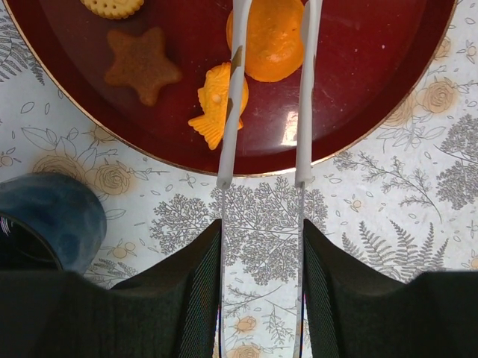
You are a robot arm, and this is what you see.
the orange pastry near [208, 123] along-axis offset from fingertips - 106 mm.
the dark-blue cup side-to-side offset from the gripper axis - Left: 131 mm.
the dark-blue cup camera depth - 176 mm.
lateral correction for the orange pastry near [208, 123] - Left.
